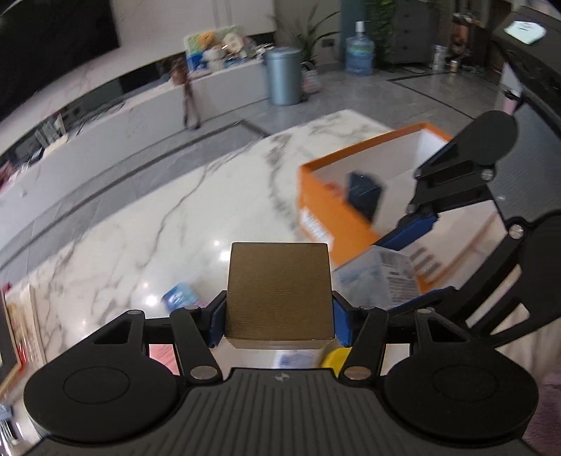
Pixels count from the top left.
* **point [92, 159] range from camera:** 49.0 inches.
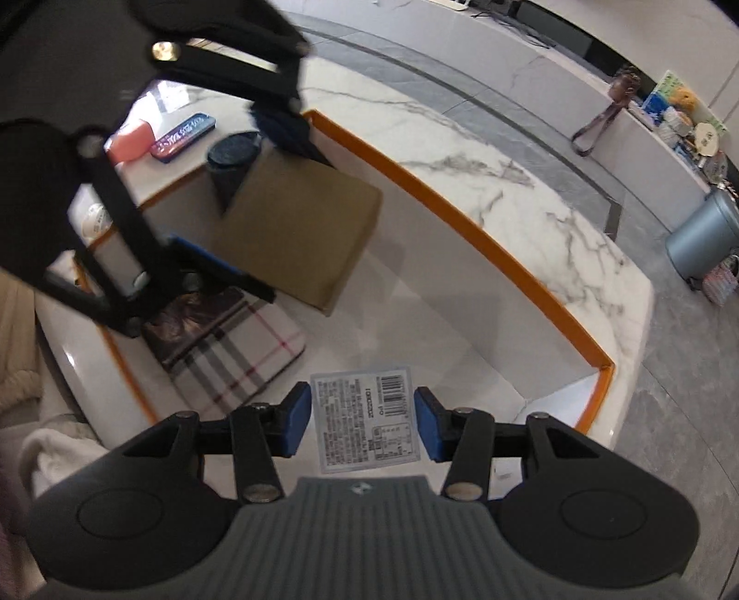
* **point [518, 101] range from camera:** 50.0 inches.
